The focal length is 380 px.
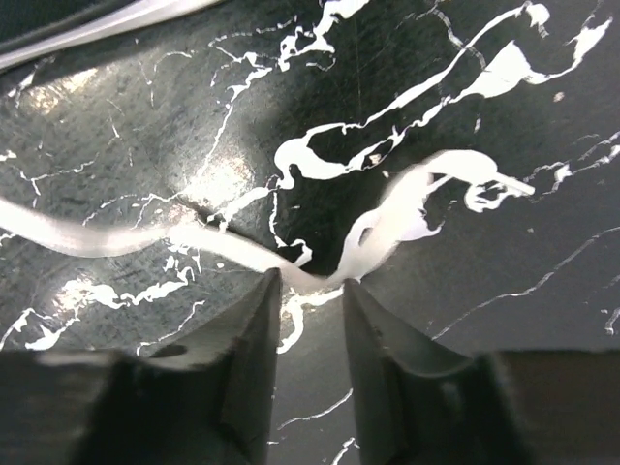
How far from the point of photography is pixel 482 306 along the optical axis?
0.535ft

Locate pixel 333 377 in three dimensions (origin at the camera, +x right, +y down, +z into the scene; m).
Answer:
(0.009, 0.065, 0.175)

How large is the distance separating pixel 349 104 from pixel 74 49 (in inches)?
3.71

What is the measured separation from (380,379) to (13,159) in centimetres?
15.3

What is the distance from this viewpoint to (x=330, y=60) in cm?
12.8

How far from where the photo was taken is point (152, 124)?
5.29 inches

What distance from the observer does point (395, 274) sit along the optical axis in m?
0.157

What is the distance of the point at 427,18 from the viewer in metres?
0.124

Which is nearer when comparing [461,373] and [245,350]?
[461,373]

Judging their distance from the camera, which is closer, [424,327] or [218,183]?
[218,183]

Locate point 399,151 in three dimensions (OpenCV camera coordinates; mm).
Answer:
(31, -31, 139)

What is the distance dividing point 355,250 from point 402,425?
0.099m

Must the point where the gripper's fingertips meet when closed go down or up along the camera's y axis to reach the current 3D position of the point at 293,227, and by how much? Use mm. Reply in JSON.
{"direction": "up", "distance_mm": 23}

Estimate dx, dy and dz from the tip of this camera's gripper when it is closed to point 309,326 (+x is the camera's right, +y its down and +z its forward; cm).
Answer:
(0.0, 2.0, 1.6)

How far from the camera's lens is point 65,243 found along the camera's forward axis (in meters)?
0.150

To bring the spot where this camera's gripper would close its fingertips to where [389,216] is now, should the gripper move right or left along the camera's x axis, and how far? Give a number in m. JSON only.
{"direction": "right", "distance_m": 0.031}

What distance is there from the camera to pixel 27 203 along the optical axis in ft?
0.473

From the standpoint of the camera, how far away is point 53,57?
12.6cm

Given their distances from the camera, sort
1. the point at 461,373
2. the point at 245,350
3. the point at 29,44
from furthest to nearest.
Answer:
the point at 29,44 > the point at 245,350 > the point at 461,373

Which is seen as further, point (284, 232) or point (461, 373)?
point (284, 232)

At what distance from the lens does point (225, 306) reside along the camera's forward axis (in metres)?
0.161

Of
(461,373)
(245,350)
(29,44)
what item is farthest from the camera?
(29,44)

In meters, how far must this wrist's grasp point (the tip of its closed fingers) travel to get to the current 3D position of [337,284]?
0.015

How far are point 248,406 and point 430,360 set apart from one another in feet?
0.118

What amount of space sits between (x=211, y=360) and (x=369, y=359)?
0.029 m

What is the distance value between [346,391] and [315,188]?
0.099m

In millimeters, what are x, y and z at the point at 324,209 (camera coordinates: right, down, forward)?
(4, -10, 147)
